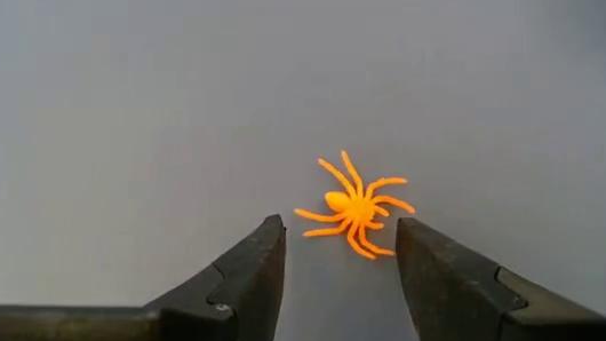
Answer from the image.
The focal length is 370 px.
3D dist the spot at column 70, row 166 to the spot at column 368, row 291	12.3cm
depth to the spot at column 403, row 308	10.5cm
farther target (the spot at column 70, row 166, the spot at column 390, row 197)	The spot at column 70, row 166
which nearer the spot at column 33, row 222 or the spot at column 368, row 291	The spot at column 368, row 291
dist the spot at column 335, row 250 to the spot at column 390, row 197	2.3cm
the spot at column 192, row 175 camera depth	13.2cm
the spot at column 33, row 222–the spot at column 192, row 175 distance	6.8cm
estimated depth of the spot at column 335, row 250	11.4cm
